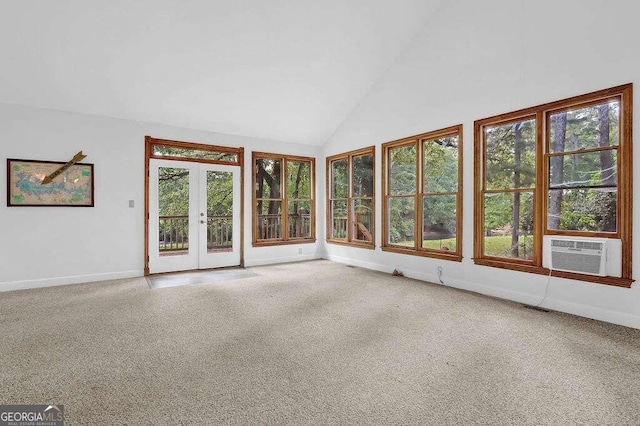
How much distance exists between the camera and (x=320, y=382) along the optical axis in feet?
7.04

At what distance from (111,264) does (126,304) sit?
1.72m

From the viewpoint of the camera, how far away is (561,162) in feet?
12.1

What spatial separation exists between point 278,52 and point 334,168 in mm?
3043

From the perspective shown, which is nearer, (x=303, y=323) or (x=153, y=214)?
(x=303, y=323)

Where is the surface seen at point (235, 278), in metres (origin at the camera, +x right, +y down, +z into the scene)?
(-1.45, 1.12, 5.44)

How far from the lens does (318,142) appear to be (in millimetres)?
7375

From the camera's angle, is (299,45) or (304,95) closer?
(299,45)

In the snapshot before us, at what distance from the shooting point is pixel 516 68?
3994mm

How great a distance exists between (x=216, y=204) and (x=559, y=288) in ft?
18.2

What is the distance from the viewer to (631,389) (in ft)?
6.73

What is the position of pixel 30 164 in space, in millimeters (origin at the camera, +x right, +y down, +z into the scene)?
(-4236, -710, 4648)

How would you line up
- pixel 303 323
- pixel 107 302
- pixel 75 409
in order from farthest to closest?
1. pixel 107 302
2. pixel 303 323
3. pixel 75 409

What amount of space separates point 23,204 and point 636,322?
765cm

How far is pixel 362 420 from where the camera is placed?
175 centimetres

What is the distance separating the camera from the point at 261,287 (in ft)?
15.7

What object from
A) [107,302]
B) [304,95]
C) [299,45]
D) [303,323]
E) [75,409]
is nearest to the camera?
[75,409]

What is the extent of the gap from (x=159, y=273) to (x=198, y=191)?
5.35ft

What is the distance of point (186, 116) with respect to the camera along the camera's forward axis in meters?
5.62

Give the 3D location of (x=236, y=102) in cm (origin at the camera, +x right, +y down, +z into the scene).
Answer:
(-147, -195, 561)

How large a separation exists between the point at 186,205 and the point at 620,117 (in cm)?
626

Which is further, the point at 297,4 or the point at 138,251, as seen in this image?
the point at 138,251

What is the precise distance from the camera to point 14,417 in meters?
1.79
